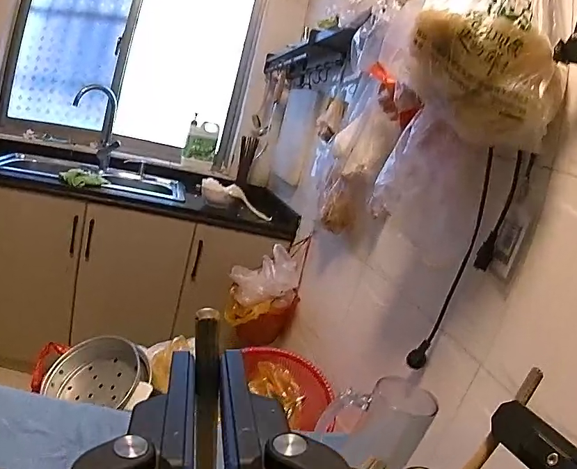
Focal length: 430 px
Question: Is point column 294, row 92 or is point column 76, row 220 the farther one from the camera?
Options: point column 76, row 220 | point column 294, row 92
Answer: point column 294, row 92

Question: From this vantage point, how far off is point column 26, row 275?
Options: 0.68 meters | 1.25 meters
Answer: 1.25 meters

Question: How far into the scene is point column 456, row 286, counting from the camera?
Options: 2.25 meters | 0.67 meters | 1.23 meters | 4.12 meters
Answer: 0.67 meters

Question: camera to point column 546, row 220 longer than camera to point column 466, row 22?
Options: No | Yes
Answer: Yes

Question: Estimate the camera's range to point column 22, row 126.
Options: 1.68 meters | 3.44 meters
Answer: 1.68 meters

